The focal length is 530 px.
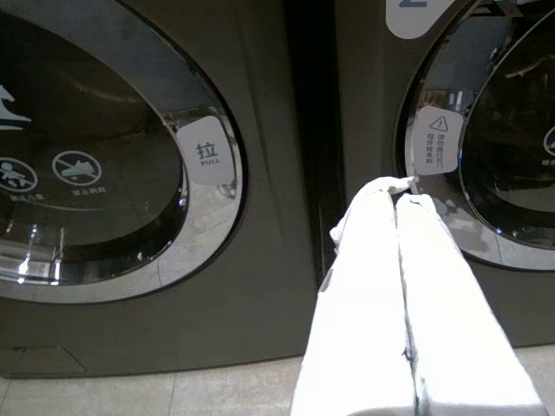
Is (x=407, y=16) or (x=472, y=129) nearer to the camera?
(x=407, y=16)

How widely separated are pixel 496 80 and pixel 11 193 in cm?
57.8

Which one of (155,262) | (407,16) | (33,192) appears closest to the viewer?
(407,16)

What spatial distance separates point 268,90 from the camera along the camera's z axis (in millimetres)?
592

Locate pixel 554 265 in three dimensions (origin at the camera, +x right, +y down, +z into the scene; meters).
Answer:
(0.418, 0.086, 0.771)

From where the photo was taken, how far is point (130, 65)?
55.2cm

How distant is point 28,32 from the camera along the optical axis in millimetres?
535

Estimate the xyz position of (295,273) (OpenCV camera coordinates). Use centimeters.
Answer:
(2.7, 10.3, 85.2)

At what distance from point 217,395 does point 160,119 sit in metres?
0.64

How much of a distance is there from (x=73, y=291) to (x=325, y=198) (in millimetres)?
392

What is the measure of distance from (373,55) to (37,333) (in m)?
0.74

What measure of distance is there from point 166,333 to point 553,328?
0.71m

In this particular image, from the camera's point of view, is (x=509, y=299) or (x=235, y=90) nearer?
(x=235, y=90)

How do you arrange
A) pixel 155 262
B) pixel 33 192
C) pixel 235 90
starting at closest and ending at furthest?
pixel 235 90
pixel 33 192
pixel 155 262

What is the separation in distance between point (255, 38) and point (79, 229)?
0.38 metres

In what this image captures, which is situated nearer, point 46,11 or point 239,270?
point 46,11

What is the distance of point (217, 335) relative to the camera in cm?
97.3

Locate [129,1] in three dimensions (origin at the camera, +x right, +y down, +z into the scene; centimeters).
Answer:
(-12.9, -18.2, 50.2)

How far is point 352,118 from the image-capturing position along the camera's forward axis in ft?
2.02

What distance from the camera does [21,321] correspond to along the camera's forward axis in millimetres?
916

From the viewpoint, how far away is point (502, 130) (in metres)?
0.60

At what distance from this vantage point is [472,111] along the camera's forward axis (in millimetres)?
576

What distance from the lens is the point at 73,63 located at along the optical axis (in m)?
0.56
